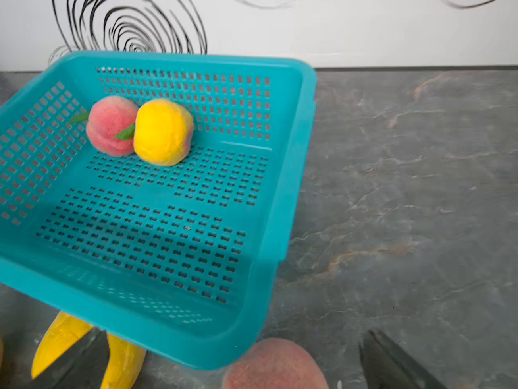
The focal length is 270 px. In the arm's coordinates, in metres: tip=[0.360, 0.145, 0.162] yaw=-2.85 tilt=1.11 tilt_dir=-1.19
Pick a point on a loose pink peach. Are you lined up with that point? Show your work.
Loose pink peach: at (274, 370)
Spot straight below the gripper: (263, 335)
Gap right in the image ≈ 0.002 m
Gap up in the image ≈ -0.014 m
Image right, in the arm's axes = (cos(yaw), sin(yaw)) = (cos(-2.85), sin(-2.85)) = (-0.958, -0.287)
Image up, in the arm's axes = (-sin(yaw), cos(yaw)) = (0.287, -0.958)
Move = gap right * image right + gap up * image up = 0.002 * (-0.958, -0.287) + (-0.014) * (0.287, -0.958) = (-0.006, 0.013) m
Target = tip + move = (0.360, 0.145) + (-0.006, 0.013) = (0.354, 0.158) m
Length of the move = sqrt((-0.006)^2 + 0.013^2) = 0.014 m
Lined up (within 0.02 m)? 0.014 < 0.02, so yes
